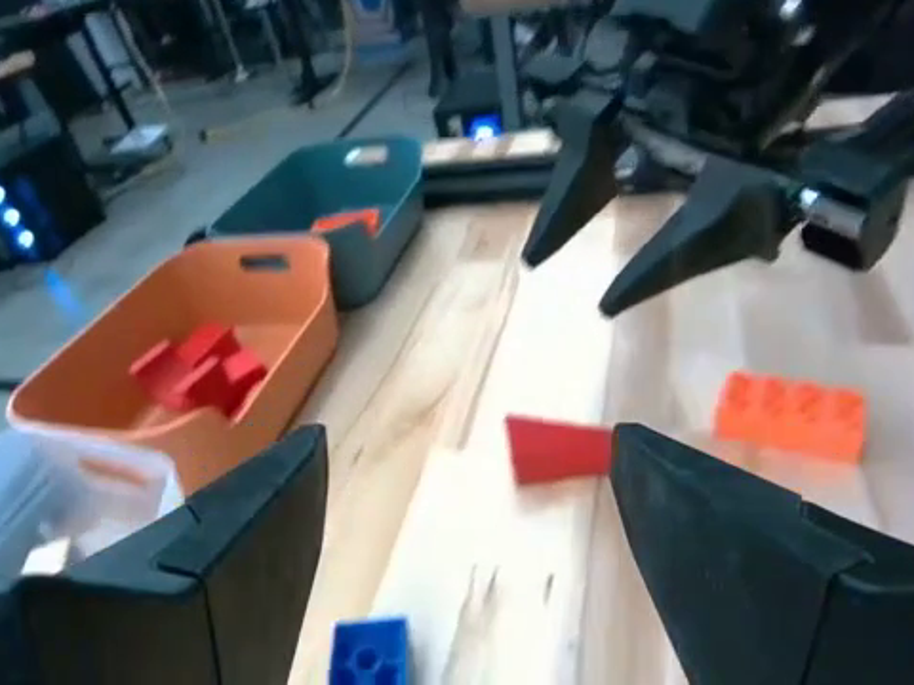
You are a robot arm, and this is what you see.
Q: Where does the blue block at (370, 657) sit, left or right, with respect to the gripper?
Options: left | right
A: left
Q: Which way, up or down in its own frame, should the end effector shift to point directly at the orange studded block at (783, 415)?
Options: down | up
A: down
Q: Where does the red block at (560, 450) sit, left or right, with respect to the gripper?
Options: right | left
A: right
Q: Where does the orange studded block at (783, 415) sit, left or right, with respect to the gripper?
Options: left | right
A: right
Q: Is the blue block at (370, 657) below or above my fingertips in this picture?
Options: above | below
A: below
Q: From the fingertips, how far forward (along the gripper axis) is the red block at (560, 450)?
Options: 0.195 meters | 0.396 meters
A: 0.195 meters
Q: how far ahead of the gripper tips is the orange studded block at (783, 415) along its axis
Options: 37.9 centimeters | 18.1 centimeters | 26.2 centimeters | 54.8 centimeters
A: 18.1 centimeters
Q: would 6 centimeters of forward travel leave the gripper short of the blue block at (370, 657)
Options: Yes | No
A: Yes
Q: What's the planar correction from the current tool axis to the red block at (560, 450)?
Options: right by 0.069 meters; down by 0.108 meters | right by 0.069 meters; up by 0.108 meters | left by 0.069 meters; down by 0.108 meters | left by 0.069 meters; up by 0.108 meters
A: right by 0.069 meters; down by 0.108 meters
